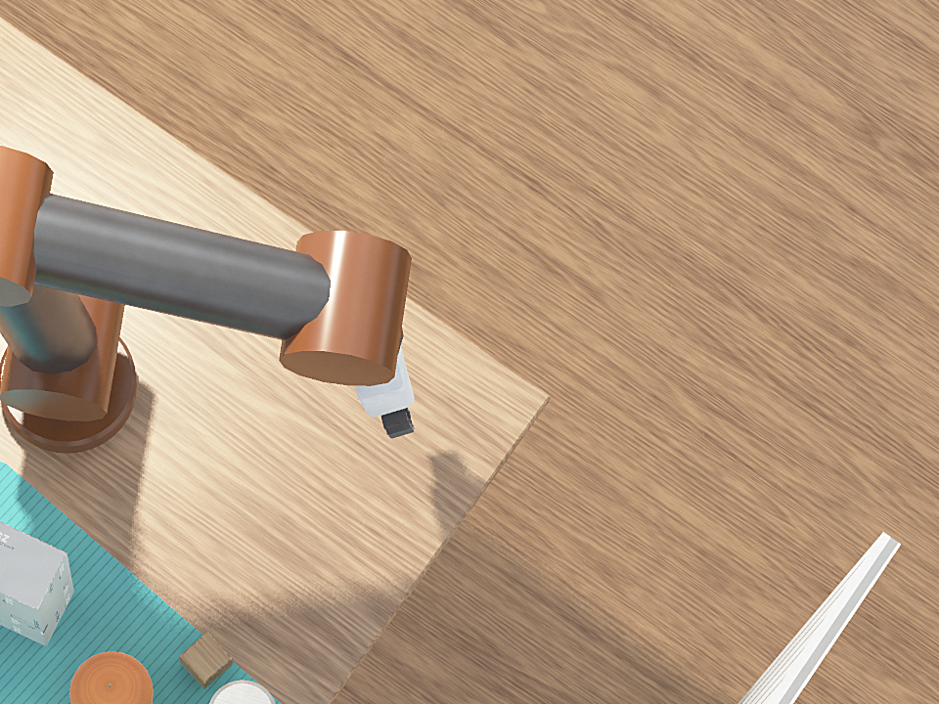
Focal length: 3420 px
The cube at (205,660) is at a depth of 3.33 m.
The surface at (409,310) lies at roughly 3.48 m from the camera.
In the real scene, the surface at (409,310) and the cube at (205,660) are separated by 0.42 m, point to point.
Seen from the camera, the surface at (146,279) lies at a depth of 2.97 m.
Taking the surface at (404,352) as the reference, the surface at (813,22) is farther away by 0.91 m.
